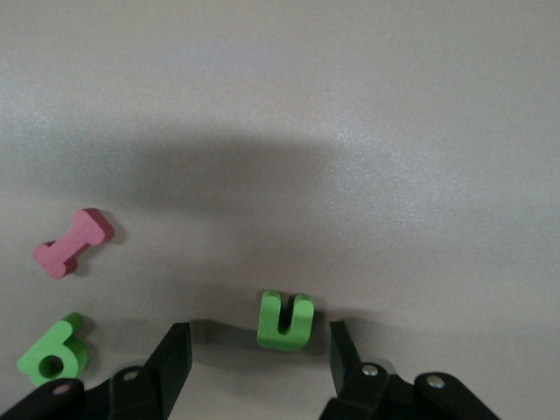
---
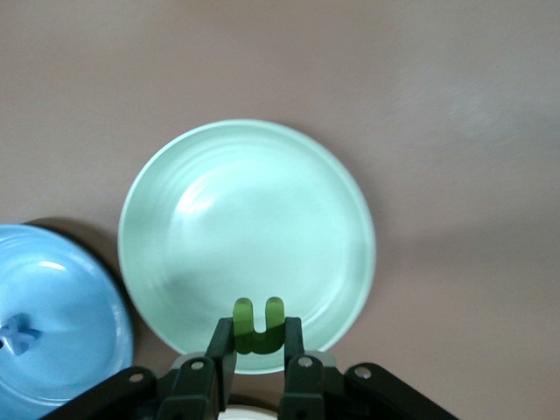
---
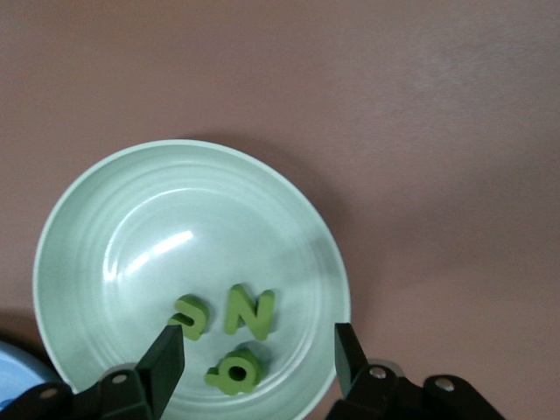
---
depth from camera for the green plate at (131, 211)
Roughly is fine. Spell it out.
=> Twenty-two centimetres.
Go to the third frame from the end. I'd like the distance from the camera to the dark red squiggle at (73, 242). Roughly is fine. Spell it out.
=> Fourteen centimetres.
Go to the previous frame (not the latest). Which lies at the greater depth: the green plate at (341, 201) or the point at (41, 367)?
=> The point at (41, 367).
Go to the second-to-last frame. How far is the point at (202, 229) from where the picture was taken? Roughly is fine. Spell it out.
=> Twenty-eight centimetres.
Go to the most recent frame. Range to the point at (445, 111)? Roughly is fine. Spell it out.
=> Twenty centimetres.
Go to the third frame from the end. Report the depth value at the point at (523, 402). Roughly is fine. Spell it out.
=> Sixteen centimetres.
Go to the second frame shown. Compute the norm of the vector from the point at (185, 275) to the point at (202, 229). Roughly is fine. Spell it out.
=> Four centimetres.
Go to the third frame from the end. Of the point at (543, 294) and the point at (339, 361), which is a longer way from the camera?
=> The point at (543, 294).
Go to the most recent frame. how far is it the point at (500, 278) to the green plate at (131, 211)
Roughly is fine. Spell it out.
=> Twenty-four centimetres.
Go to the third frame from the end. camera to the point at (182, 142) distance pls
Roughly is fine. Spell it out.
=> Fifteen centimetres.
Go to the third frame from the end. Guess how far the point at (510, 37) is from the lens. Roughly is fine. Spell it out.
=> Fourteen centimetres.
